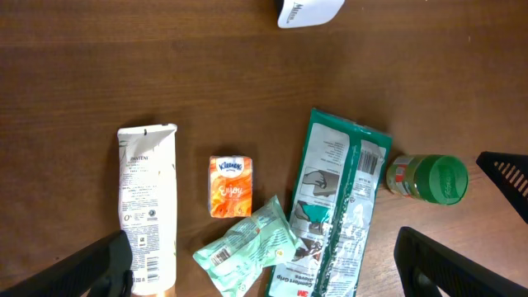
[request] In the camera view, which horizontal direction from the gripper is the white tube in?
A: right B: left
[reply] B
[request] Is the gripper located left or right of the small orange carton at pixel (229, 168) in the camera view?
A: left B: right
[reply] B
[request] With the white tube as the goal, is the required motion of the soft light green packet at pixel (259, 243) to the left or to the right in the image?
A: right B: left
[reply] B
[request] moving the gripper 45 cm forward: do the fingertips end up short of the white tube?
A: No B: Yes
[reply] A
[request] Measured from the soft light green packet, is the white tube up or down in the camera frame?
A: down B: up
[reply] B
